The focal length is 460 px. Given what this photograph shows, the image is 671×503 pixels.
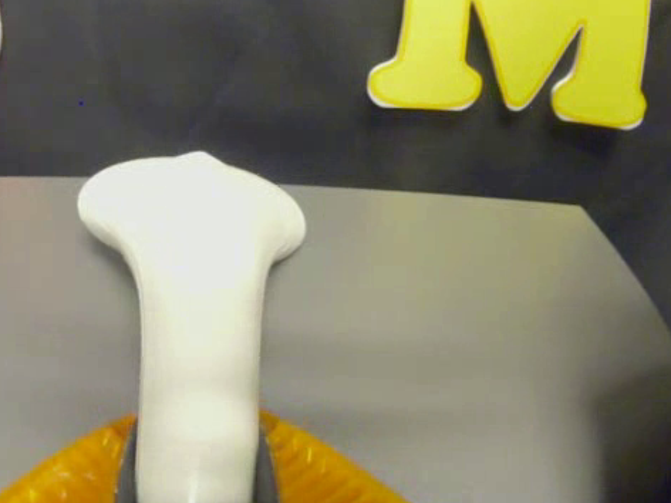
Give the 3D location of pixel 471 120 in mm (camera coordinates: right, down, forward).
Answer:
(137, -138, 410)

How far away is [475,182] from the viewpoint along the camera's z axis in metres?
0.459

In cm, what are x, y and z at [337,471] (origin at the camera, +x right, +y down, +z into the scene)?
(0.5, 6.7, 11.0)

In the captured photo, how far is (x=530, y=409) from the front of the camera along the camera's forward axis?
6.11 inches

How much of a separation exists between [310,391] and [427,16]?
34.5 centimetres

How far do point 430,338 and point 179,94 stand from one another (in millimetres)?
308

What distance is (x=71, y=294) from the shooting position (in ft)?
0.526

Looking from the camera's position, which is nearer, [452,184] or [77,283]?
[77,283]

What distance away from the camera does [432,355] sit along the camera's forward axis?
0.172 meters

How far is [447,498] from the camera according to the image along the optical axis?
119 millimetres

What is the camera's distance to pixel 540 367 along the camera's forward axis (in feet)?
0.573

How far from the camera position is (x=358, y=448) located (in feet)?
0.433

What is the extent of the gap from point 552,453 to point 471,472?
37 millimetres

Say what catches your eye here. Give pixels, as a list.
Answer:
- white garment steamer [192, 317]

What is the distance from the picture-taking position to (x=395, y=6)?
1.091 ft

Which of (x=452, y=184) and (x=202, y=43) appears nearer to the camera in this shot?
(x=202, y=43)

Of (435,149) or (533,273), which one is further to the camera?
(435,149)

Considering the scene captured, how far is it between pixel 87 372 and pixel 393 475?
0.353 feet
